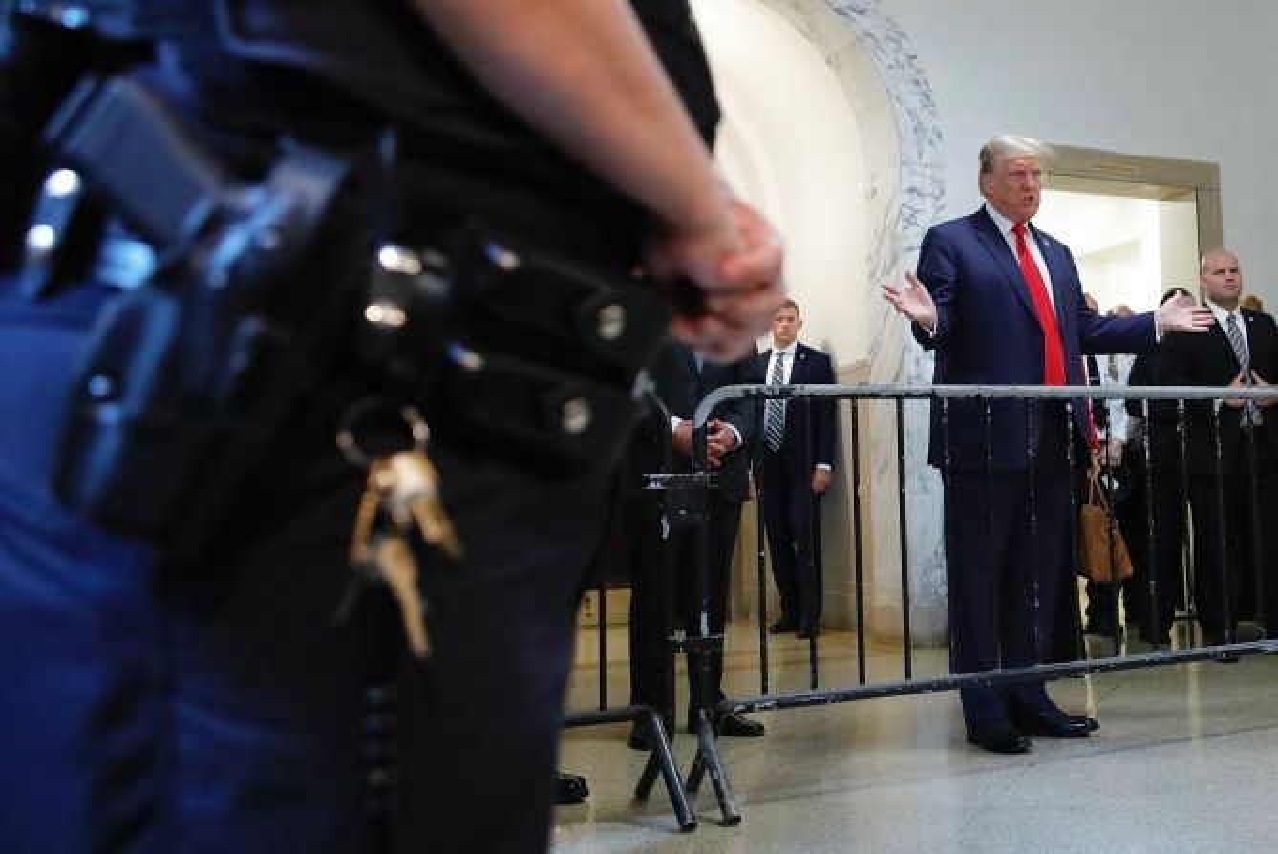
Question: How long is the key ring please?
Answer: 1.6 inches.

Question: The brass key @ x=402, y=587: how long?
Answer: 2.2 inches.

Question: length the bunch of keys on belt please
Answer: 4.4 inches.

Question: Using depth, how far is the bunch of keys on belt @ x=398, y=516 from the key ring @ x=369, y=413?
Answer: 2.0 inches.

